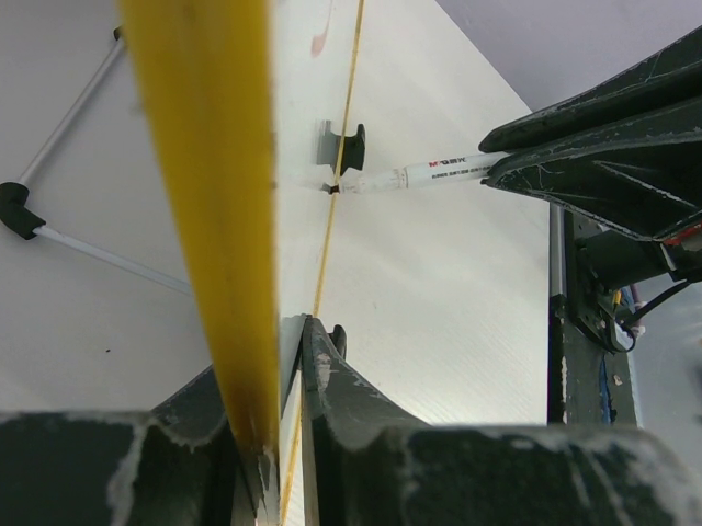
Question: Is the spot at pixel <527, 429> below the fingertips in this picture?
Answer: Yep

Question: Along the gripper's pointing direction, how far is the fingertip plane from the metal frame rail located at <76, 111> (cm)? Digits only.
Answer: 12.3

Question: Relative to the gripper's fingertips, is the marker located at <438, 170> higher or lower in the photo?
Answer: Higher

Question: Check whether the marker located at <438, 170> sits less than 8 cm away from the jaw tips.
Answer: Nope

